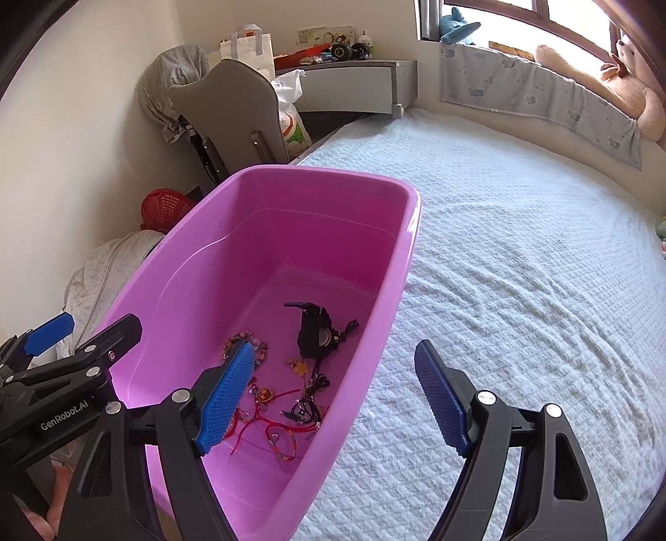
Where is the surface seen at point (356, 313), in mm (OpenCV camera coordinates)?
(33, 44, 374)

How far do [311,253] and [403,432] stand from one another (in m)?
0.286

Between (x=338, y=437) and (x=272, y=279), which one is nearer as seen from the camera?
(x=338, y=437)

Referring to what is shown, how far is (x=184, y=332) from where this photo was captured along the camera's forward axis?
0.287 meters

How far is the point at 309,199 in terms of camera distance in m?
0.321

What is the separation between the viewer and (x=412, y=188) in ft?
0.815

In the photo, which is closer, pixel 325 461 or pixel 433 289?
pixel 325 461

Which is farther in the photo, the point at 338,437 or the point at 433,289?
the point at 433,289

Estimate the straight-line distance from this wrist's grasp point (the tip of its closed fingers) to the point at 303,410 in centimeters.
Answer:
21.2

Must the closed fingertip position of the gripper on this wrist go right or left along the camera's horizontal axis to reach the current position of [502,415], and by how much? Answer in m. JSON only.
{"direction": "right", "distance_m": 0.054}

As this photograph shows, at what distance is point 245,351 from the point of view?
10.9cm

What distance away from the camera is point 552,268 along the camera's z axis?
379 mm

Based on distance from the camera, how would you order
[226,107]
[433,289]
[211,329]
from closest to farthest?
1. [211,329]
2. [433,289]
3. [226,107]

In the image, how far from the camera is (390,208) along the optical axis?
0.278m

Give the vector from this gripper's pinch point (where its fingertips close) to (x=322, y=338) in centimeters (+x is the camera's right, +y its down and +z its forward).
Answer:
(-1.7, 3.5, 20.3)

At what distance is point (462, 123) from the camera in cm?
84.9

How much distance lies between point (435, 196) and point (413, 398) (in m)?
0.438

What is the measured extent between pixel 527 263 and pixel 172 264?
57.3 cm

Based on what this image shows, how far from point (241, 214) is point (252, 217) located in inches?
0.81

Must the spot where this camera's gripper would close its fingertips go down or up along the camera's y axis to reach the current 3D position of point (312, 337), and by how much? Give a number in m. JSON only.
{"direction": "down", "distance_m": 0.033}

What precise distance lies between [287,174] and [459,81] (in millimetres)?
1107

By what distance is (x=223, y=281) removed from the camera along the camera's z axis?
340 mm

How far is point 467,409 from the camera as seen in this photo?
0.069m

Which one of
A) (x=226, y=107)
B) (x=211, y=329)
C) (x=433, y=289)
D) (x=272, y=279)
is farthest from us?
(x=226, y=107)

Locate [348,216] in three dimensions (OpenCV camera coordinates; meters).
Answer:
(0.018, -0.086, 0.316)

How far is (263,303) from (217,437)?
1.119 feet

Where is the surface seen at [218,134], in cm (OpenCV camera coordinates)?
(-41.2, -53.2, 72.8)
